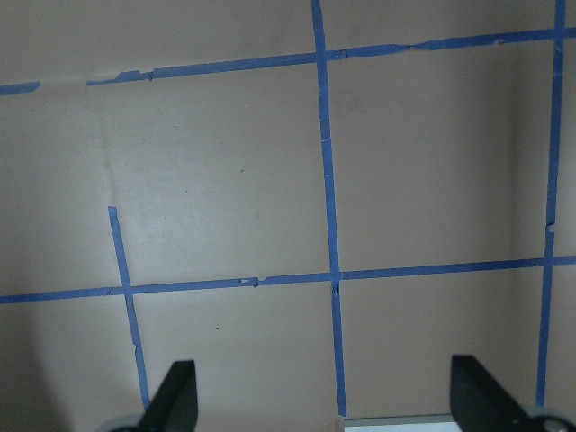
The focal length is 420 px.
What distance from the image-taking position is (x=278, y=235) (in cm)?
47.1

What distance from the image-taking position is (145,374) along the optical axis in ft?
1.71

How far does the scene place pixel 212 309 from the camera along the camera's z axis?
0.50 meters

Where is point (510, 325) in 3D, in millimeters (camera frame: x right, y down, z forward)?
(256, 127, 484)

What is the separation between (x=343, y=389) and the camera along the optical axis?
51.3 centimetres

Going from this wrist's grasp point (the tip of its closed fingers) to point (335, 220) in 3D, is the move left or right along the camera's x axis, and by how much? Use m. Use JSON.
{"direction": "right", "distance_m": 0.038}

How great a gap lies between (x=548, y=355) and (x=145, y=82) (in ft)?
1.81

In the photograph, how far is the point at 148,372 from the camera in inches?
20.45

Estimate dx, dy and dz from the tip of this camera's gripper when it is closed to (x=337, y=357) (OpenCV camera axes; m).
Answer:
(0.046, 0.113, 0.343)

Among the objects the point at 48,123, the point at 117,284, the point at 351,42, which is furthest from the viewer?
the point at 117,284

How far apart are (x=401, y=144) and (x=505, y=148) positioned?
108 millimetres

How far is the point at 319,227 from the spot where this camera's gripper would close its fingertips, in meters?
0.31

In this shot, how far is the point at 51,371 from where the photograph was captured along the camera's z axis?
1.725 ft

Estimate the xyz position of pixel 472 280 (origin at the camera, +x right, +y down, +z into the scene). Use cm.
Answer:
(20.6, 7.3, 47.3)

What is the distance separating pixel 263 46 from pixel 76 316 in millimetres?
383

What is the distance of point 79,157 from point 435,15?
40.1cm

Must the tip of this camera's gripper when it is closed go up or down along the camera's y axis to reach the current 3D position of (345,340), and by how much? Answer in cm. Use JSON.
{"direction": "down", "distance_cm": 9.0}

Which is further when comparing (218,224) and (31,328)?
(31,328)

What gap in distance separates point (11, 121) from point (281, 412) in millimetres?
462

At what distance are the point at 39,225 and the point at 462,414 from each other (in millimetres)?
491

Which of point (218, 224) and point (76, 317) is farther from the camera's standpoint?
point (76, 317)

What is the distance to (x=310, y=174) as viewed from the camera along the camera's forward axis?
0.45 meters

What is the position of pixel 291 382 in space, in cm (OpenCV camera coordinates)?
(0.1, 20.5, 51.4)

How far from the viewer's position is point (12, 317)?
510 millimetres

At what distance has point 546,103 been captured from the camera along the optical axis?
1.398 ft

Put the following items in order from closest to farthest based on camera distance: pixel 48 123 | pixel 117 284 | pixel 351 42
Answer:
pixel 351 42 < pixel 48 123 < pixel 117 284

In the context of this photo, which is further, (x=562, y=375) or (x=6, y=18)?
(x=562, y=375)
